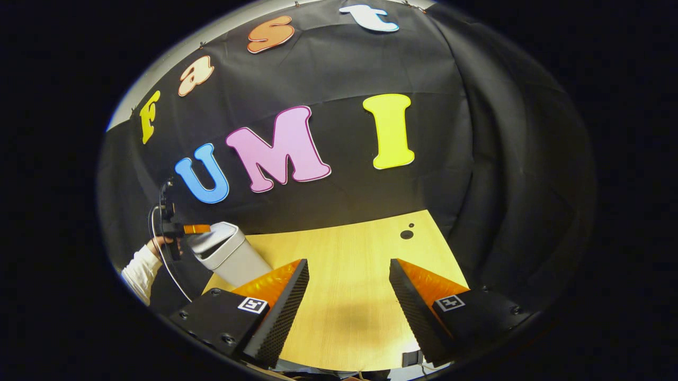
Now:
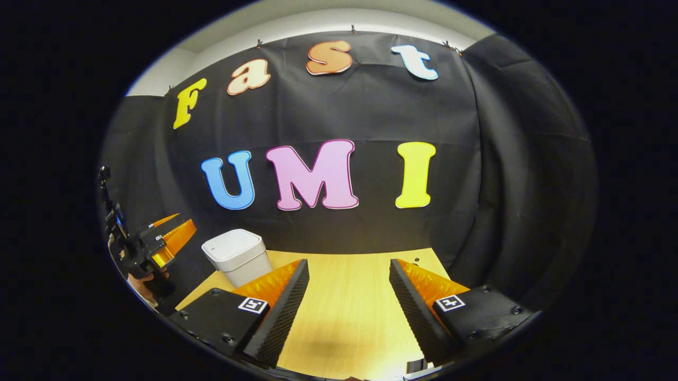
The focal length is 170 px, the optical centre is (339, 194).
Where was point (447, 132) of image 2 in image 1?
[422, 81]
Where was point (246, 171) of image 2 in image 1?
[213, 163]
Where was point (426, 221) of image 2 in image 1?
[414, 180]
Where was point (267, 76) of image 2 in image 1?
[211, 68]
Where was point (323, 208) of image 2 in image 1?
[295, 182]
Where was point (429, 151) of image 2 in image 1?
[403, 102]
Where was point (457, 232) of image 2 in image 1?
[453, 191]
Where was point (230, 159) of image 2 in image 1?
[196, 155]
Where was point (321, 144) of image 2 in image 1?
[275, 116]
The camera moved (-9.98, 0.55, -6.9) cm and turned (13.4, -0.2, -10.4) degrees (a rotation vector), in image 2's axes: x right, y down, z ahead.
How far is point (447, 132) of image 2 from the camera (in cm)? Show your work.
Match in image 1: (422, 81)
Lens distortion: too large to triangulate
Depth by eye ~ 54.5 cm
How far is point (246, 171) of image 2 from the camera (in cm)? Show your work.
Match in image 1: (213, 163)
Lens distortion: too large to triangulate
Depth by eye ~ 70.5 cm
